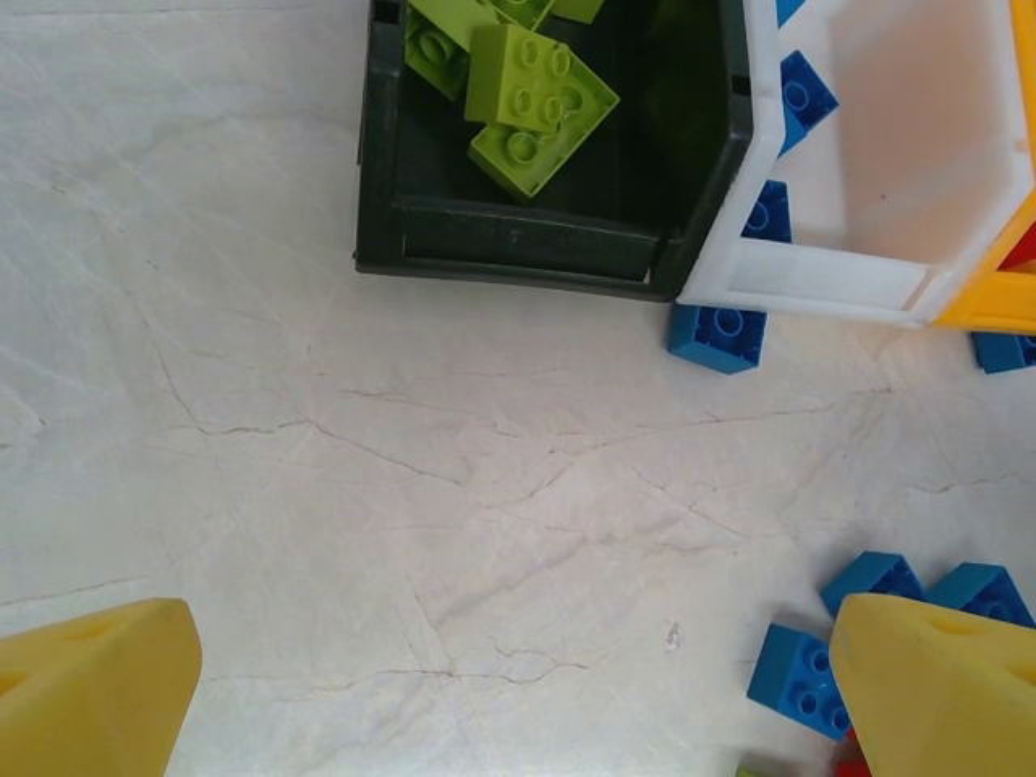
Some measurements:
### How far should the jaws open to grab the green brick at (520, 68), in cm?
3.4 cm

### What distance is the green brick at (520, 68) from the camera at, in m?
0.222 m

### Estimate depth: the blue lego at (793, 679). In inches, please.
9.5 in

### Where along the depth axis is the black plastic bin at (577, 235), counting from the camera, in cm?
21.9 cm

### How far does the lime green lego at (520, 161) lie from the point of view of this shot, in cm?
24.7 cm

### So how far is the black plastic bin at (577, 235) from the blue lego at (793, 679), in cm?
18.6 cm

